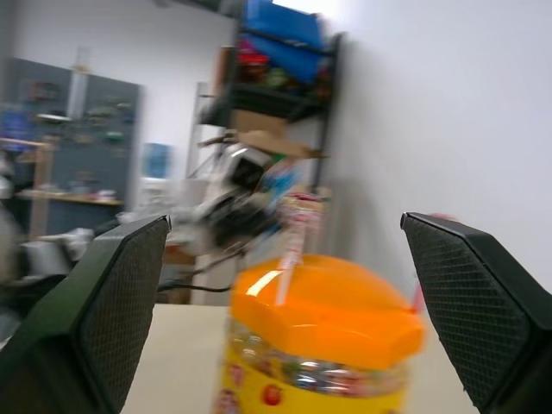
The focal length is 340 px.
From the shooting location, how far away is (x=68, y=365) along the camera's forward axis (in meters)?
0.06

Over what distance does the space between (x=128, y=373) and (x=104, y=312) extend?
18mm

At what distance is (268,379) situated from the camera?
21.3 cm

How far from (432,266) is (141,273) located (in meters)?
0.07

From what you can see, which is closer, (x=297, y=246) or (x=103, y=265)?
(x=103, y=265)

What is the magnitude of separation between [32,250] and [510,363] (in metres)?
0.45

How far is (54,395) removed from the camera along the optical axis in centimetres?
5.5

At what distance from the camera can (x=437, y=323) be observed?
0.273 feet

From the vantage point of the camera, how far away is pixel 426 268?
0.295 ft

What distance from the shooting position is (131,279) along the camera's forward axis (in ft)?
0.24

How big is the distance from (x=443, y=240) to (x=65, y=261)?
424mm

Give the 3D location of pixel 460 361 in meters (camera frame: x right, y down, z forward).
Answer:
(0.042, 0.034, 0.075)

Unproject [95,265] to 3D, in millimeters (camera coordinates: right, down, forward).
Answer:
(-34, 12, 67)

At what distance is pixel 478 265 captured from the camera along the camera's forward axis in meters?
0.07

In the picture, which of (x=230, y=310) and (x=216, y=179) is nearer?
(x=230, y=310)

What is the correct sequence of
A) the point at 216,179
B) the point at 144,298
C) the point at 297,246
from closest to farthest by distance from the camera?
the point at 144,298
the point at 297,246
the point at 216,179

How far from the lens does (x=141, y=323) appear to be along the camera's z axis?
0.08m
